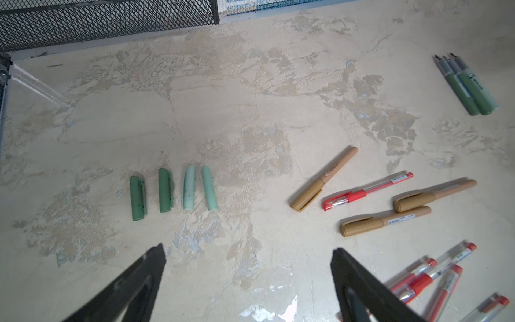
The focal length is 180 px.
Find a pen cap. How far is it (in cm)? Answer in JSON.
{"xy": [408, 202], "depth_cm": 25.6}
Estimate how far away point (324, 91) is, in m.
0.318
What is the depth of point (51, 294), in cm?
22.2
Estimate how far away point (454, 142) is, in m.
0.298
